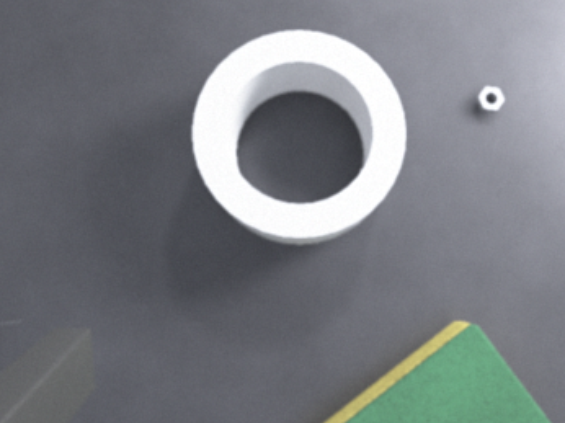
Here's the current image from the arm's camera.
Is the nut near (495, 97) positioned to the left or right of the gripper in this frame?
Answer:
right
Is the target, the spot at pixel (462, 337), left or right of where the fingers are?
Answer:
right
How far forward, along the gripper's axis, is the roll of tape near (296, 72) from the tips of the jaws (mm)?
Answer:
about 242mm
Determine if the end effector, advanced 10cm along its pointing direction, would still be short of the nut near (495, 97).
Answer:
yes
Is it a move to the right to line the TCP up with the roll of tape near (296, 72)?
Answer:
no
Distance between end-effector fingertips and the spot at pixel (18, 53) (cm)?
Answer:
about 33.8cm
